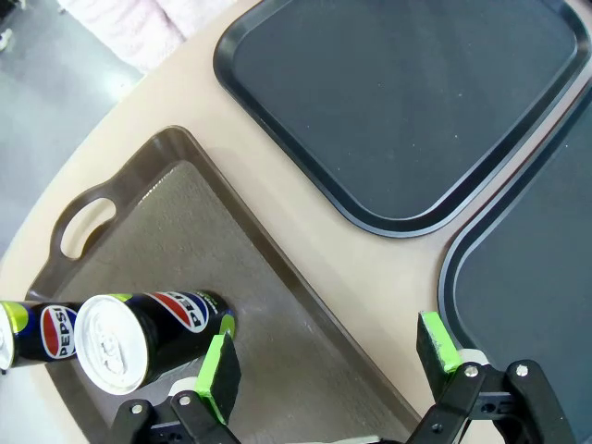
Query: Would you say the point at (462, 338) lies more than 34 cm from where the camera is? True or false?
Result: False
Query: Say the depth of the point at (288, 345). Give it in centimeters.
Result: 24.2 cm
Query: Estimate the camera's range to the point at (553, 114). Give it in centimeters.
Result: 21.9 cm
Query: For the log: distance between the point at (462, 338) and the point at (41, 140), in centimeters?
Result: 164.5 cm
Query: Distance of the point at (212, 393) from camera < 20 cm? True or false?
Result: True
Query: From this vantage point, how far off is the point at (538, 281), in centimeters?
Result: 21.3 cm
